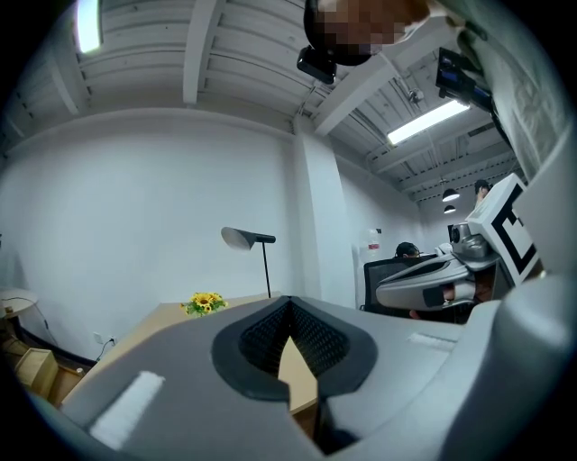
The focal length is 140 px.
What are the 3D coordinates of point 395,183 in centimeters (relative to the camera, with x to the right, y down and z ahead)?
(277.2, -118.6, 292.7)

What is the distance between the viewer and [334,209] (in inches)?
59.21

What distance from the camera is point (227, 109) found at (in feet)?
4.15

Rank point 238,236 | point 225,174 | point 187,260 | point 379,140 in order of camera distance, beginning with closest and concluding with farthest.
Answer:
point 238,236 < point 187,260 < point 225,174 < point 379,140

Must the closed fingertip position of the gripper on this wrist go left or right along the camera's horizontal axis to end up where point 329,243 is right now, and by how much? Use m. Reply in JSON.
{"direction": "right", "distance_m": 0.417}

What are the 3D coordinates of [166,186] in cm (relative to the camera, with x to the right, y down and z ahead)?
(-114.0, -39.0, 98.5)

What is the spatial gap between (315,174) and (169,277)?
1790 millimetres

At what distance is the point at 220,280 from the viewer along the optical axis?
43.25 inches

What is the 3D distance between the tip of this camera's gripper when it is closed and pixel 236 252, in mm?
1209

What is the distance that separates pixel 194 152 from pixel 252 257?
123.5 cm

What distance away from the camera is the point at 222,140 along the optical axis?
126.7cm

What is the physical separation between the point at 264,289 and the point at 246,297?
0.22 meters

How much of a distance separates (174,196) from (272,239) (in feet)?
3.42

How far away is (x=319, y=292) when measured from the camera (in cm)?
127.0

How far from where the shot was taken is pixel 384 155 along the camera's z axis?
7.378ft

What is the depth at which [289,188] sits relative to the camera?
156.8 cm

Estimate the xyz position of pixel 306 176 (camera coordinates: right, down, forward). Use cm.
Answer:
(19.6, -59.4, 149.6)

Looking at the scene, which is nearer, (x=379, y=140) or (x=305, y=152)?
(x=305, y=152)

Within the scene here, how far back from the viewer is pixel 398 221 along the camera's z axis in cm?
268.3

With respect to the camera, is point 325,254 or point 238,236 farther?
point 325,254

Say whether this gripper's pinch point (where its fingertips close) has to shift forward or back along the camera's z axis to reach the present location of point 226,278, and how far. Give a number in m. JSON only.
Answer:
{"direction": "forward", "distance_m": 1.014}

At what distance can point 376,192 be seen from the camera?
7.984 feet

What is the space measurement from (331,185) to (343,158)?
35.13 inches

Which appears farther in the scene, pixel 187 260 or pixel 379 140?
pixel 379 140

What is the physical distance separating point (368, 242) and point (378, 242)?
0.476 ft

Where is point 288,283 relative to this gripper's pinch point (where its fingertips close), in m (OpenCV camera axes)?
(-0.008, 0.532, 1.284)

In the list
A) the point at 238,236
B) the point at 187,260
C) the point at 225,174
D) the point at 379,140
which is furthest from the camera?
the point at 379,140
